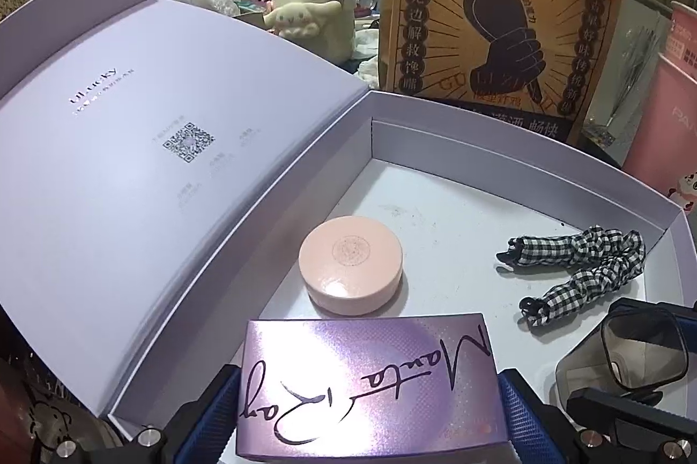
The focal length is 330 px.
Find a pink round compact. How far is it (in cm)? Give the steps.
Pixel: (349, 261)
Edges: (298, 266), (401, 266)
Apparent size = 401 - 298 = 103 px
Physical size ≈ 4.8 cm
Distance from the camera = focal length · physical size / apparent size = 330 · 4.8 / 103 = 15.4 cm
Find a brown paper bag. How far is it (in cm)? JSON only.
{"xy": [501, 10], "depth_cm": 13.4}
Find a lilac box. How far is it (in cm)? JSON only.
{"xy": [325, 387], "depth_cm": 10.2}
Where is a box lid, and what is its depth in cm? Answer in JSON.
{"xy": [102, 179], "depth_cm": 10.4}
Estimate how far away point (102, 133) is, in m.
0.109
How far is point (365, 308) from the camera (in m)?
0.153
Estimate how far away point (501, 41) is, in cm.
15.2
